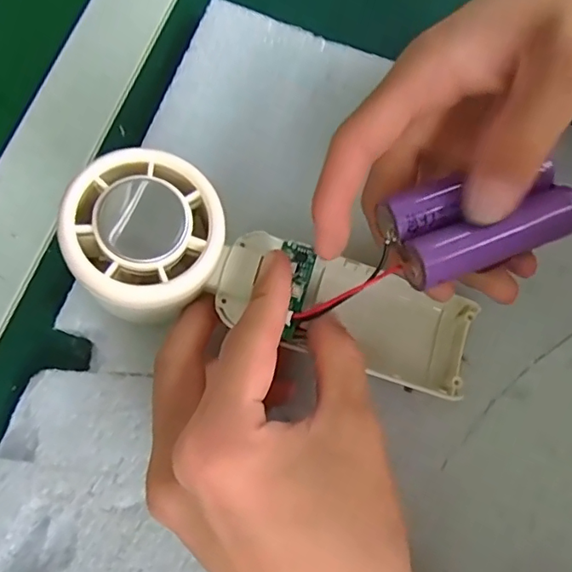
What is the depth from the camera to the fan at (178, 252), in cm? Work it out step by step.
Opposite edges: (58, 212), (476, 316)
True size across the view ≈ 16.9 cm
Apparent size = sqrt((476 - 58)^2 + (316 - 212)^2) = 431 px
Focal length ≈ 540 px
Depth = focal length * true size / apparent size = 540 * 16.9 / 431 = 21.2 cm
